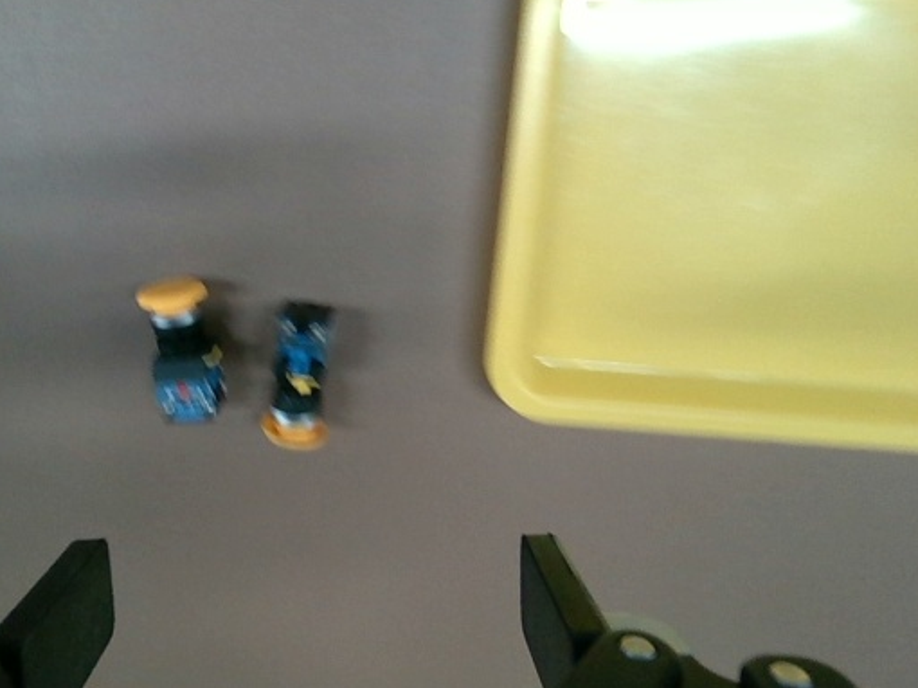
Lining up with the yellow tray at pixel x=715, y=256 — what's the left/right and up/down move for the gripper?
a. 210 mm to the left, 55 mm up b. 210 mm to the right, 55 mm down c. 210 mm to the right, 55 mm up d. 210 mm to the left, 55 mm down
c

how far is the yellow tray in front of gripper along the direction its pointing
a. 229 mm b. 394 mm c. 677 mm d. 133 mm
a

